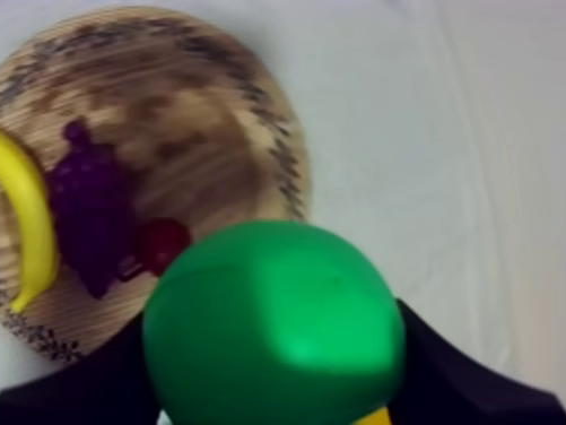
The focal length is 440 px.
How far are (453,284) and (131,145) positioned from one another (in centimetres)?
37.8

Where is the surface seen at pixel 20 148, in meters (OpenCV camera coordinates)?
(-0.203, -0.049, 0.294)

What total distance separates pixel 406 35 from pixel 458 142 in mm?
133

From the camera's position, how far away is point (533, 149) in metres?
0.419

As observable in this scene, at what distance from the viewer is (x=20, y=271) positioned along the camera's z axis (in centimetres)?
31.0

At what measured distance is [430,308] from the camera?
1.554ft

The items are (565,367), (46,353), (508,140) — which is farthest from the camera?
(565,367)

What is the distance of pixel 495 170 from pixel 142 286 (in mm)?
405

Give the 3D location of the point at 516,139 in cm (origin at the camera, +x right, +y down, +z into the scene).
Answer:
(25.9, -8.1, 43.3)

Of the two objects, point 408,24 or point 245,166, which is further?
point 408,24

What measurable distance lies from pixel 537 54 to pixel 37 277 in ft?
1.633

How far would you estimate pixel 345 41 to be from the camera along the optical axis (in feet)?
1.332

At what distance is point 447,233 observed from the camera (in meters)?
0.471

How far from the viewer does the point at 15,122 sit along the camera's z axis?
308 mm

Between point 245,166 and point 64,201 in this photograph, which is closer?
point 64,201

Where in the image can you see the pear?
(273, 323)

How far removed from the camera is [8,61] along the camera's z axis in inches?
11.72

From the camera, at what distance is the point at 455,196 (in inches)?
18.50
